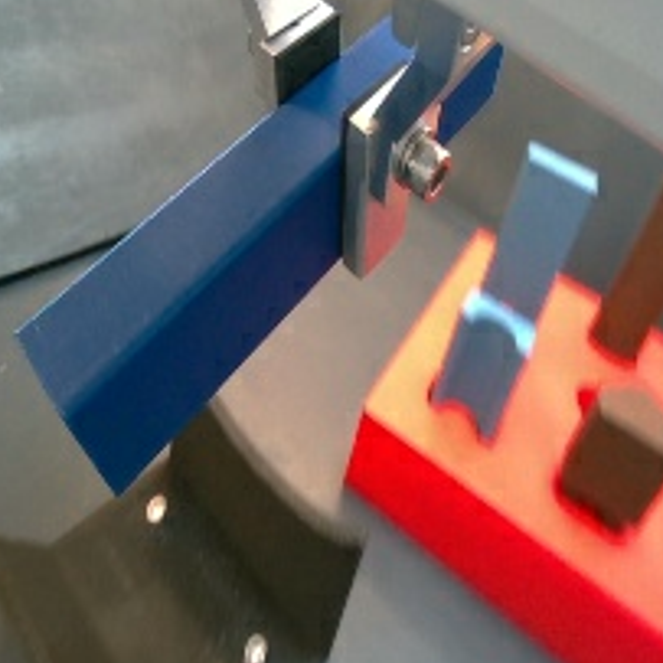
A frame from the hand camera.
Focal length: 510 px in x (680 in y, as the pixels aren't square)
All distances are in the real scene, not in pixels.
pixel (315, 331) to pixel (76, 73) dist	25.0cm.
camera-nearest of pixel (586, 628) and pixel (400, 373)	Pixel (586, 628).
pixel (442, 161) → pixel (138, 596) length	20.4cm.
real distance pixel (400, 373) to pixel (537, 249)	10.2cm.
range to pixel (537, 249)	31.5cm.
